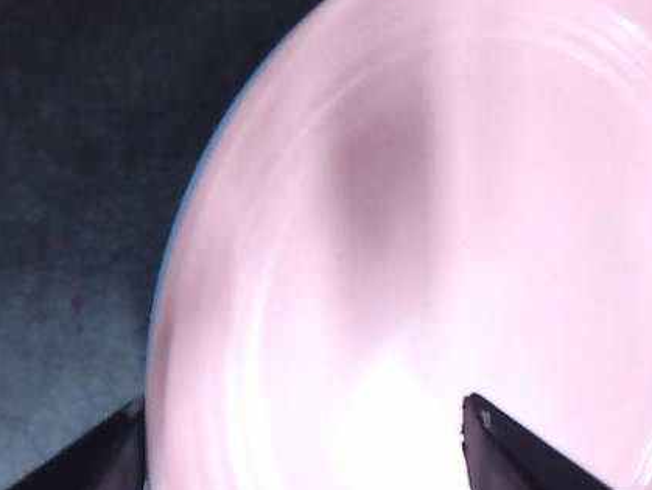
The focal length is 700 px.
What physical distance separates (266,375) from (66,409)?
0.143 ft

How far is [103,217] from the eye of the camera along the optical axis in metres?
0.150

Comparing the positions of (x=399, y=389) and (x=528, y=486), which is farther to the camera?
(x=399, y=389)

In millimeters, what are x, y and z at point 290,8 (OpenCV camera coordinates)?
(-8, -55, 163)

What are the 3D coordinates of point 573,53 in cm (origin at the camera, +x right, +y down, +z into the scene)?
(6.3, -4.9, 18.4)

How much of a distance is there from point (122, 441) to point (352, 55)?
0.292ft

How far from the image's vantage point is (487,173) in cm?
18.3

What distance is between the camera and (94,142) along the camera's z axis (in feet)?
0.484

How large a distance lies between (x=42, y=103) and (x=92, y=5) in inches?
0.90

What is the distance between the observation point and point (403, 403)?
177 millimetres

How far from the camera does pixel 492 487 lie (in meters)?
0.105

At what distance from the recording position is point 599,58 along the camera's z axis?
18.6cm

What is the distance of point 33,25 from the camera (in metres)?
0.141

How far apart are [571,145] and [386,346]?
0.249 ft

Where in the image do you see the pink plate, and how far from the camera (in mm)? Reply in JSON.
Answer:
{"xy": [498, 234], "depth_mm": 187}

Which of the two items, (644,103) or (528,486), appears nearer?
(528,486)

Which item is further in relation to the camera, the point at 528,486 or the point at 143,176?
the point at 143,176

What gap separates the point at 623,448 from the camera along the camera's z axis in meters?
0.211
